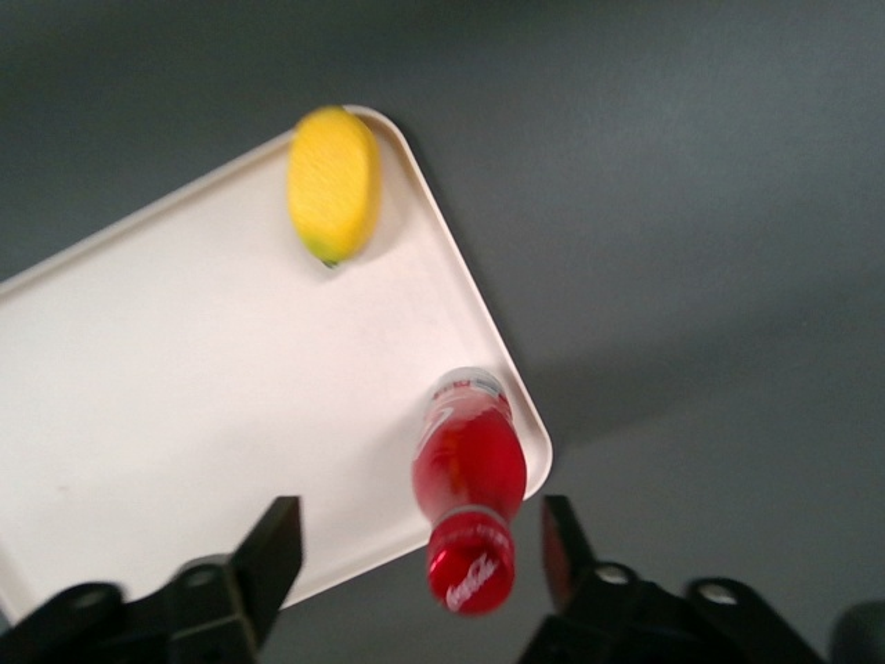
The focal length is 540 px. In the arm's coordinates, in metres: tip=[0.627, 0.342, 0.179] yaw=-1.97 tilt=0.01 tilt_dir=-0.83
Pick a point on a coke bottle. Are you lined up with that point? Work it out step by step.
Coke bottle: pixel (469, 484)
Spot straight below the gripper: (428, 419)
Gap right in the image: about 0.016 m
Gap up in the image: about -0.007 m
Image right, in the arm's axes = (cos(yaw), sin(yaw)) = (cos(-1.97), sin(-1.97)) = (-0.389, -0.921)
Image up, in the arm's axes = (-sin(yaw), cos(yaw)) = (0.921, -0.389)
Move = gap right * image right + gap up * image up = 0.016 * (-0.389, -0.921) + (-0.007) * (0.921, -0.389) = (-0.013, -0.012) m
Target = tip + move = (0.627, 0.342) + (-0.013, -0.012) = (0.614, 0.330) m
Distance to move = sqrt((-0.013)^2 + (-0.012)^2) = 0.018 m
Lined up (within 0.02 m)? 0.018 < 0.02, so yes
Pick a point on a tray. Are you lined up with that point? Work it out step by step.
Tray: pixel (179, 417)
Spot straight below the gripper: (428, 419)
Gap right in the image: about -0.168 m
Gap up in the image: about -0.021 m
Image right, in the arm's axes = (cos(yaw), sin(yaw)) = (cos(-1.97), sin(-1.97)) = (-0.389, -0.921)
Image up, in the arm's axes = (-sin(yaw), cos(yaw)) = (0.921, -0.389)
Move = gap right * image right + gap up * image up = -0.168 * (-0.389, -0.921) + (-0.021) * (0.921, -0.389) = (0.046, 0.163) m
Target = tip + move = (0.627, 0.342) + (0.046, 0.163) = (0.673, 0.505) m
Distance to move = sqrt(0.046^2 + 0.163^2) = 0.169 m
Lined up (within 0.02 m)? 0.169 >= 0.02, so no
